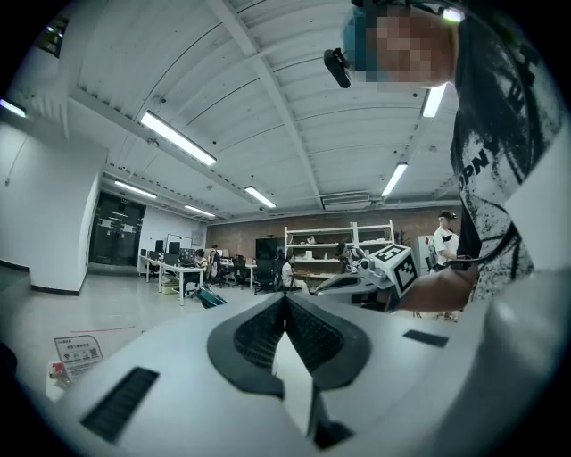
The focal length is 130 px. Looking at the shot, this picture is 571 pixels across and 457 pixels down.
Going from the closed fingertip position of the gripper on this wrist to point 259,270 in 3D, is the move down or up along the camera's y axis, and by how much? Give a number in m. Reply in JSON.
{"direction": "down", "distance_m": 1.306}

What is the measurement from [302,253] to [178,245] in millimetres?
3398

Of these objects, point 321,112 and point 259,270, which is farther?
point 259,270

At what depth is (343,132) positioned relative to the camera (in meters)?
1.718

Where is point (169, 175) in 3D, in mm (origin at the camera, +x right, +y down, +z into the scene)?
(-2880, -1282, 2637)

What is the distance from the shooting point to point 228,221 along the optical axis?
15.898ft

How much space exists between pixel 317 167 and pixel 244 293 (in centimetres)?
378.7

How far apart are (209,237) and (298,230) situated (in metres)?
3.760

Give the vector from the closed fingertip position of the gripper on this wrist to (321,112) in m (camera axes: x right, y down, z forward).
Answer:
(0.489, -1.571, 1.315)

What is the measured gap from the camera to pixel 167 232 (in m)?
4.129

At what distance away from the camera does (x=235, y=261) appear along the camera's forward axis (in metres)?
4.143

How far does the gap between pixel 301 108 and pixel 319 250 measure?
3612 millimetres

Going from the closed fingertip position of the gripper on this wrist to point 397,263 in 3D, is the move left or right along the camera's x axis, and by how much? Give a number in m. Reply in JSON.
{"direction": "right", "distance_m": 0.179}

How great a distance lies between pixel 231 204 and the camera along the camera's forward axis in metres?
4.554

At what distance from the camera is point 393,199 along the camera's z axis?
3424 mm

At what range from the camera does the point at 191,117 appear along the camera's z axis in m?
1.355

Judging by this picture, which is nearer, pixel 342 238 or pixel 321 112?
pixel 321 112

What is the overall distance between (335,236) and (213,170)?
3.790 m

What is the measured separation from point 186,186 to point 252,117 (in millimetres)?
2882

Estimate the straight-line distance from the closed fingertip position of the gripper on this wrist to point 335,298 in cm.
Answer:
13.9

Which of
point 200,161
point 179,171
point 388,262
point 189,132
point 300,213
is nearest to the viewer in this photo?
point 388,262

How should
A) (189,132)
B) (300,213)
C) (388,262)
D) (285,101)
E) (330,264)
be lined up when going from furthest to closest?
(300,213) > (330,264) > (189,132) > (285,101) > (388,262)

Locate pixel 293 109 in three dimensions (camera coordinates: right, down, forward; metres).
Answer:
(0.117, -1.525, 1.417)

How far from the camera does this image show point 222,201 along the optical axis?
14.135 feet

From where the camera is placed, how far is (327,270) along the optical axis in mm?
3890

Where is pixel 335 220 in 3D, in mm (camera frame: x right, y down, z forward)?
(1595, -174, 4048)

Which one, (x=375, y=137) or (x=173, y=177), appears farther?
(x=173, y=177)
